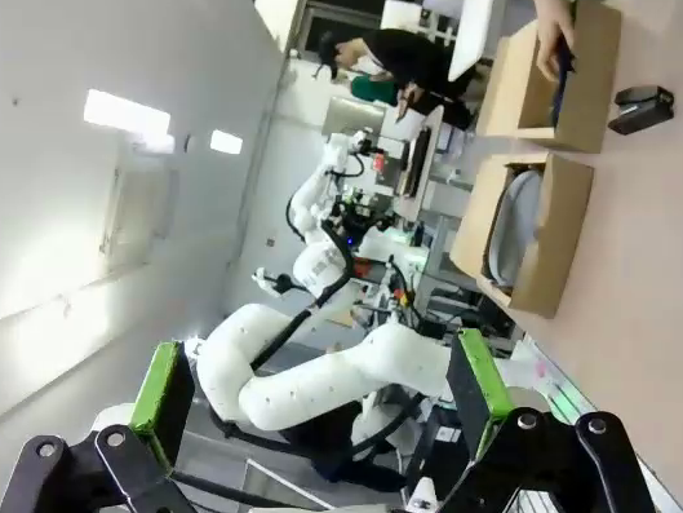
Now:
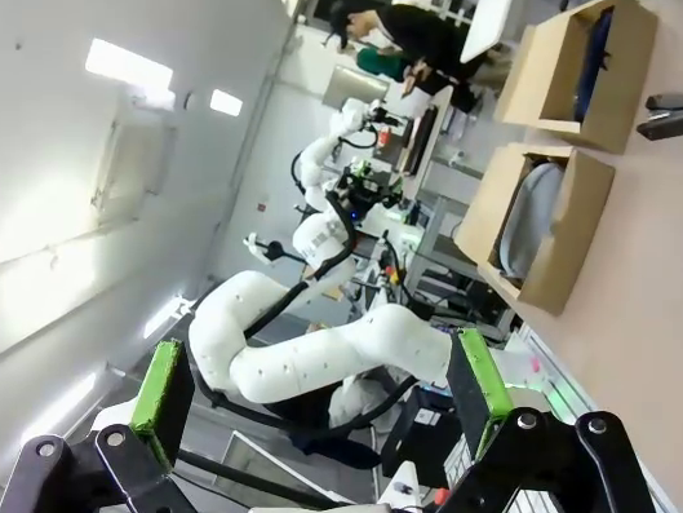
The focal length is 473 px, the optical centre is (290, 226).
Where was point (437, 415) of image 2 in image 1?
[457, 432]
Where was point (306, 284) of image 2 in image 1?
[309, 313]
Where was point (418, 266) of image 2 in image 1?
[427, 286]
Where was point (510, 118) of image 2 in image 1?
[492, 130]
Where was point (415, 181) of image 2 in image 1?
[415, 202]
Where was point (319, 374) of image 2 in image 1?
[326, 397]
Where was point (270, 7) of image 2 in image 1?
[261, 44]
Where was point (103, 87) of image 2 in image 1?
[103, 136]
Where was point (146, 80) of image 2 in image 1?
[144, 126]
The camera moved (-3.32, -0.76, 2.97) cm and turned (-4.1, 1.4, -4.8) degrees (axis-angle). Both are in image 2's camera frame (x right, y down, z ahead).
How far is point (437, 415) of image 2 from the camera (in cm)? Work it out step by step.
Match in image 1: (457, 432)
Lens distortion: too large to triangulate
Depth by eye ~ 213.2 cm
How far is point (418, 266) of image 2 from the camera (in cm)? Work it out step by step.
Match in image 1: (427, 286)
Lens distortion: small
Without the rotation = (427, 286) rotated by (4.1, -1.4, 4.8) degrees = (410, 262)
Parallax in x = 410 - 418 = -8 px, too small to triangulate
Depth by eye ~ 233.7 cm
